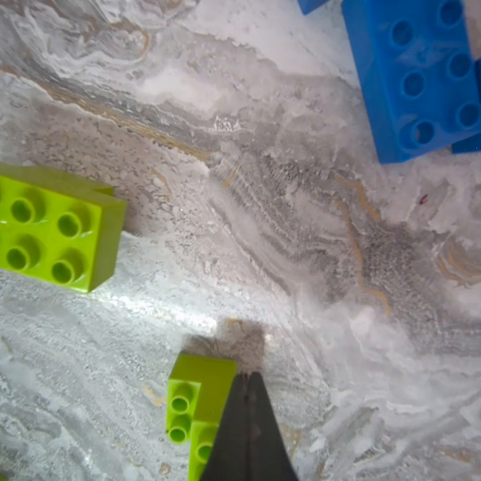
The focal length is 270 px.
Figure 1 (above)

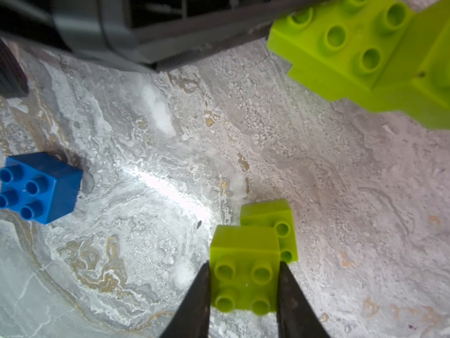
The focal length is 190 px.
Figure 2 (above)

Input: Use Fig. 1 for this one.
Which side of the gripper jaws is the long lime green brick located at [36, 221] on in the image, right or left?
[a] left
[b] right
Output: [a] left
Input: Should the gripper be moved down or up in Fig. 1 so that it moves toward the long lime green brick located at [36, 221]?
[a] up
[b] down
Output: [a] up
